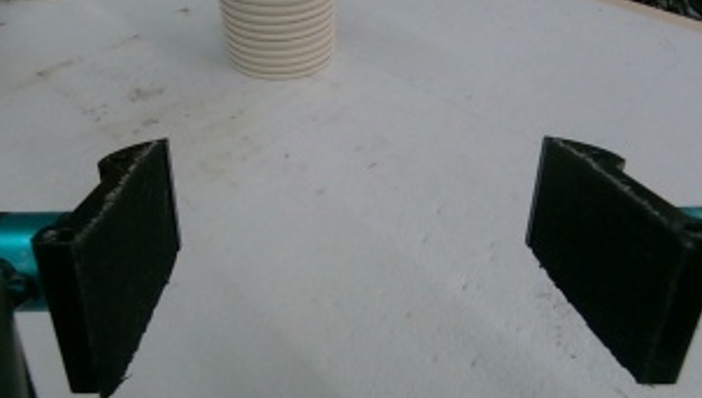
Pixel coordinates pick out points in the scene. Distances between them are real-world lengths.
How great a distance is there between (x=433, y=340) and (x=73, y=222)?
0.478 feet

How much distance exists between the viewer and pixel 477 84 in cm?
31.7

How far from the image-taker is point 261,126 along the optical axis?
278mm

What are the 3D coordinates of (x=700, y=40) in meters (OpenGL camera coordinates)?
(0.243, 0.110, -0.369)

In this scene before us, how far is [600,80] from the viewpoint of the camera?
32.6 cm

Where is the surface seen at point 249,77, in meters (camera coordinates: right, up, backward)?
(-0.064, 0.076, -0.313)

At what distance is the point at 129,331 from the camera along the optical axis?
8.3 centimetres

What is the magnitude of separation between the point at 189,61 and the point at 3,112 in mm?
114

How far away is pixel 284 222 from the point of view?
228 mm

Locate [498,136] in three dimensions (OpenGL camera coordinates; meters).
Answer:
(0.079, 0.034, -0.280)

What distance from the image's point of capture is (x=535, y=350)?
190 millimetres

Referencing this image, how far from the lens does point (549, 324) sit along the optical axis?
0.197 meters

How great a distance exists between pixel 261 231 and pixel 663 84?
266 mm

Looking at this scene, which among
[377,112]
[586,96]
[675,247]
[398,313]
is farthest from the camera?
[586,96]

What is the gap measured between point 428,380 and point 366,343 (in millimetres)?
25

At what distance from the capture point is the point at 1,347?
0.182 feet

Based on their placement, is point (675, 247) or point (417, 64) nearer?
point (675, 247)

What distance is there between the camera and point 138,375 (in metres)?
0.173

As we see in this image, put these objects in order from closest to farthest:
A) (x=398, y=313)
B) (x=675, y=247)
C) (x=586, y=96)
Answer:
(x=675, y=247) < (x=398, y=313) < (x=586, y=96)

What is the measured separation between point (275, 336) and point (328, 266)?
3.8 centimetres

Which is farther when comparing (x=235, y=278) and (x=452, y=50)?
(x=452, y=50)

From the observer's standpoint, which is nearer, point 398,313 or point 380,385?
point 380,385

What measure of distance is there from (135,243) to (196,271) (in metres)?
0.124
